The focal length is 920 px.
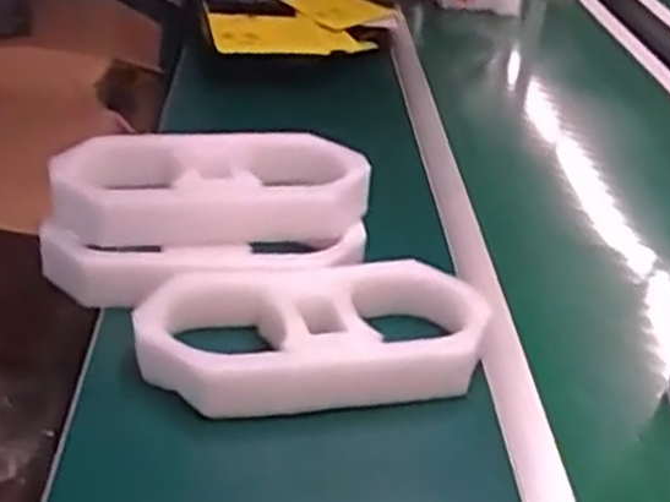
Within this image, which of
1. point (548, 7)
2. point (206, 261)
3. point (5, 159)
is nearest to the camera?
point (206, 261)

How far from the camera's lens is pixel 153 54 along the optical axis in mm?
1291

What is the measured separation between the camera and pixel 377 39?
4.510ft

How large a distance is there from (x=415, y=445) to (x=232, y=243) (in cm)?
25.9

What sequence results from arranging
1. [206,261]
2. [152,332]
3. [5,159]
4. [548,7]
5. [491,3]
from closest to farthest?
[152,332]
[206,261]
[5,159]
[491,3]
[548,7]

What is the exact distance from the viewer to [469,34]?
164.2 cm

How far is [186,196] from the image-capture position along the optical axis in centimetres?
82.3

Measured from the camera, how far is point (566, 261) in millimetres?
981

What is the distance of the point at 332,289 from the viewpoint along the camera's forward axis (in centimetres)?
82.3

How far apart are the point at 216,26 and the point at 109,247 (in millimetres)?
425

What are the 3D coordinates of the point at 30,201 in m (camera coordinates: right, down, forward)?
(-0.356, -0.058, 1.068)

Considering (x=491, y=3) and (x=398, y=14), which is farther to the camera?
(x=491, y=3)

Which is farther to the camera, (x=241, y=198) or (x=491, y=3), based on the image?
(x=491, y=3)

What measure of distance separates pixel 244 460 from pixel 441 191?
3.679ft

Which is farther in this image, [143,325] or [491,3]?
[491,3]

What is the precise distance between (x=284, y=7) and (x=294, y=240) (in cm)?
58.1

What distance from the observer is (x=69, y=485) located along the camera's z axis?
0.700 metres

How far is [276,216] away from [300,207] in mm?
24

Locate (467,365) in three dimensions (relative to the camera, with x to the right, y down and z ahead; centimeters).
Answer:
(10.9, 9.5, 76.6)

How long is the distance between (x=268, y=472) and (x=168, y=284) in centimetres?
19.4

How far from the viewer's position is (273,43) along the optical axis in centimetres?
117.9

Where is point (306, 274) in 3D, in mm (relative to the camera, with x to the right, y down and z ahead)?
(-25, 22, 833)

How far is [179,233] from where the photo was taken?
83.5 cm
